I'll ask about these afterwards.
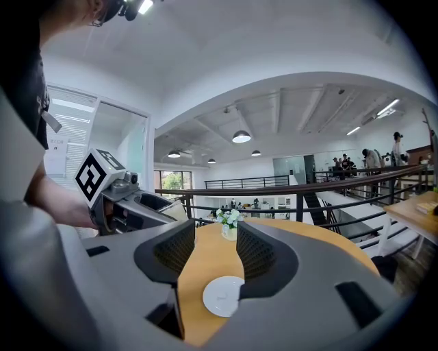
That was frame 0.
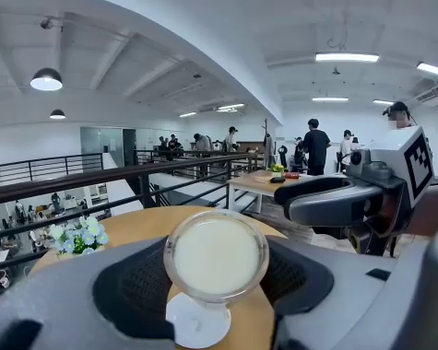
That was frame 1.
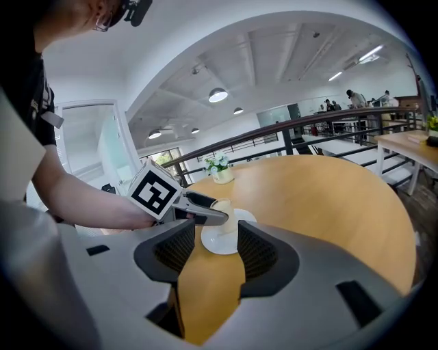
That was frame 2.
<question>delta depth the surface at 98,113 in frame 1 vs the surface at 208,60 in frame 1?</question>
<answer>Around 2.90 m deeper.</answer>
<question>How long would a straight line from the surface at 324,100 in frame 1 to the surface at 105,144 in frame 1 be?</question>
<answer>Straight line: 8.89 m.</answer>
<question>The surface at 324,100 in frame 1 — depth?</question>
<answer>The depth is 3.90 m.</answer>
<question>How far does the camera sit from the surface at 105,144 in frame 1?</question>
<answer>Depth: 4.96 m.</answer>
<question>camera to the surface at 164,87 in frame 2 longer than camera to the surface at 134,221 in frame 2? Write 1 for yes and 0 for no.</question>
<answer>1</answer>
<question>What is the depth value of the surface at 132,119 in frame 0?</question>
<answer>1.38 m from the camera.</answer>
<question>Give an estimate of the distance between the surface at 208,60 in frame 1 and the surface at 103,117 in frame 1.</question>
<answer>Roughly 5.66 m.</answer>
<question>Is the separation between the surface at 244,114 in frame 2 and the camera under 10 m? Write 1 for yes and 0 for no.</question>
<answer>1</answer>
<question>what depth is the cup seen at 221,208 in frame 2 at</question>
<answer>The cup seen at 221,208 in frame 2 sits about 0.23 m away.</answer>
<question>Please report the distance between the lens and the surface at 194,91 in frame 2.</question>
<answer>It's 3.57 m away.</answer>
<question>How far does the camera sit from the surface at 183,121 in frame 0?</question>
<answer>That's 1.65 m.</answer>
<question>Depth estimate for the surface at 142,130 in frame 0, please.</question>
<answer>Around 1.57 m.</answer>
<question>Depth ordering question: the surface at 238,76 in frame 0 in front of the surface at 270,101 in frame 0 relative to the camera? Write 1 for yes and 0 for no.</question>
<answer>1</answer>
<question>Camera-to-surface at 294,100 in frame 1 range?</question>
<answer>It's about 5.11 m away.</answer>
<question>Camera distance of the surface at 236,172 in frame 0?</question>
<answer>It's 6.17 m away.</answer>
